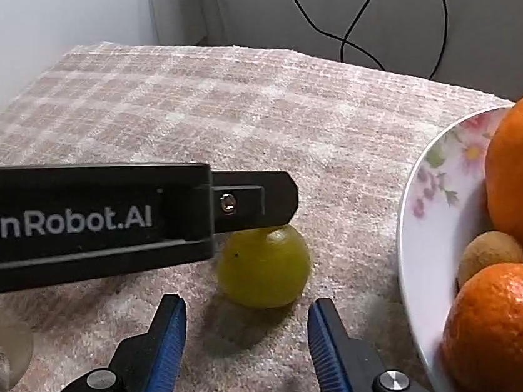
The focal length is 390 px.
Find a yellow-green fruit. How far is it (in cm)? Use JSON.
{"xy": [264, 267], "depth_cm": 13.2}
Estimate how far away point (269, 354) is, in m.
0.135
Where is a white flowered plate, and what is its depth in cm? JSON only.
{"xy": [431, 184], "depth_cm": 13.5}
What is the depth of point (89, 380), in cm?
7.4
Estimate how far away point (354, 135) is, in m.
0.203
